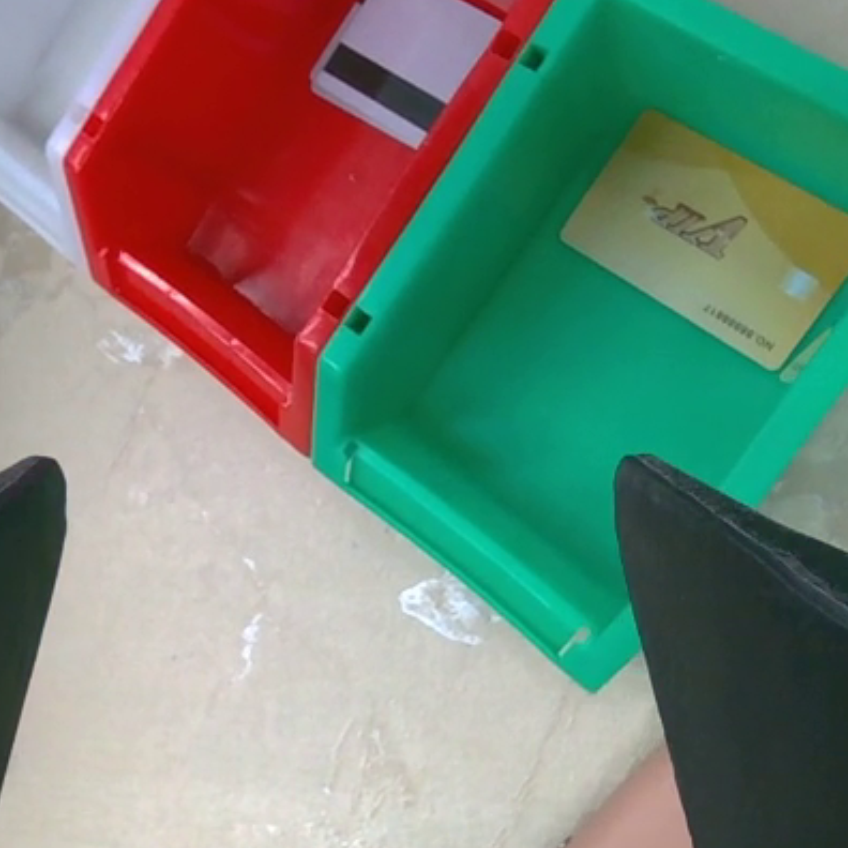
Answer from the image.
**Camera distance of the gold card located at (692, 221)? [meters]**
0.311

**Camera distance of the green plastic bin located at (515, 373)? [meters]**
0.333

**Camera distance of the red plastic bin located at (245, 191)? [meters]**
0.378

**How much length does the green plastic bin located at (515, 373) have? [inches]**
7.0

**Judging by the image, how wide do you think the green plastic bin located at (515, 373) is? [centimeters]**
11.7

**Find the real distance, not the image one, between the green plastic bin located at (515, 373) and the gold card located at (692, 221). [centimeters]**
7.9

